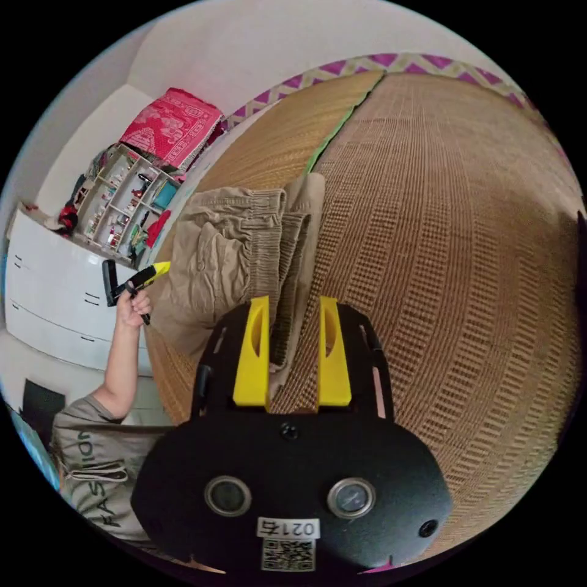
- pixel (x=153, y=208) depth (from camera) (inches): 75.4
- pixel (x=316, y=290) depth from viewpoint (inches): 10.1
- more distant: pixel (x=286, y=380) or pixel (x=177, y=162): pixel (x=177, y=162)
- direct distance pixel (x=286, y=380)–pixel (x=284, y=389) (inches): 0.6
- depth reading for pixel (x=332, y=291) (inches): 9.5
